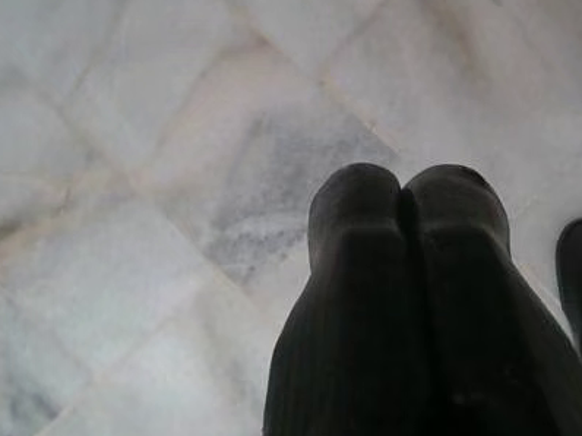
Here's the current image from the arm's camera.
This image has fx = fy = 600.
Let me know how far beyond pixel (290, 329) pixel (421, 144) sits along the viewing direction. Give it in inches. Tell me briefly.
Around 21.6in deeper.
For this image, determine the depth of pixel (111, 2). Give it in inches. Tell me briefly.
Depth: 29.0in.
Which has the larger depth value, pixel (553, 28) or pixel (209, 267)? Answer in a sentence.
That would be pixel (209, 267).
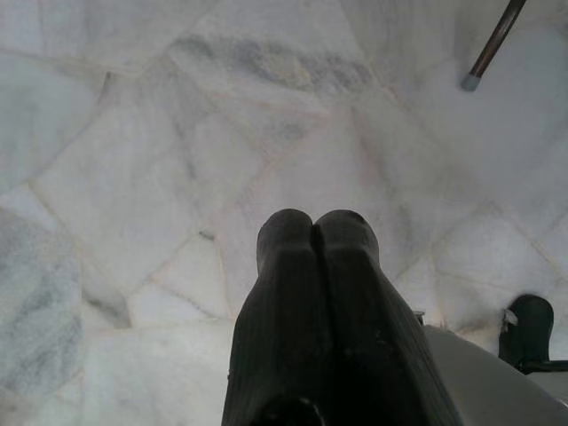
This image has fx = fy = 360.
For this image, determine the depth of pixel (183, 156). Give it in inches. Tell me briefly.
Depth: 26.6in.
